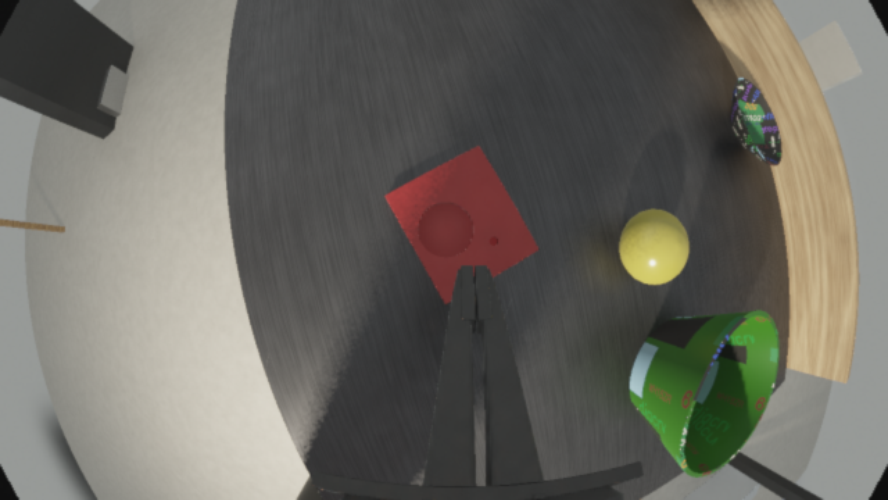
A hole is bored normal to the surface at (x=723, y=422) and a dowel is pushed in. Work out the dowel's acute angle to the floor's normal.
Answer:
80 degrees
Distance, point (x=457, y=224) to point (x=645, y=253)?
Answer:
13.5 cm
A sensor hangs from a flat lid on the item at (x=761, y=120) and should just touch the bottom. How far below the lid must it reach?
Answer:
3.6 cm
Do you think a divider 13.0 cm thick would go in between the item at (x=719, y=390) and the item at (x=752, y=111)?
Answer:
yes
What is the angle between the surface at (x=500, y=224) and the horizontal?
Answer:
0 degrees
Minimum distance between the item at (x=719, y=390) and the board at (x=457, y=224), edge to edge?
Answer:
13.2 cm
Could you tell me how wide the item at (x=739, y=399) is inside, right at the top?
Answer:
12.7 cm
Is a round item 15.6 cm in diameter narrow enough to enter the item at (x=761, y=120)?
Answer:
no
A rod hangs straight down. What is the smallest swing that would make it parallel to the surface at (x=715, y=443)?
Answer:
10 degrees
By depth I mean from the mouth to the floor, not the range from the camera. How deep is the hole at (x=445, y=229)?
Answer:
0.5 cm
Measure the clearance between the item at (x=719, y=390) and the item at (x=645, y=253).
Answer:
4.3 cm
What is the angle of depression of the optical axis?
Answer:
87 degrees
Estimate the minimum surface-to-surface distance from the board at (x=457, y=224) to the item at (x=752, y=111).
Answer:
29.0 cm
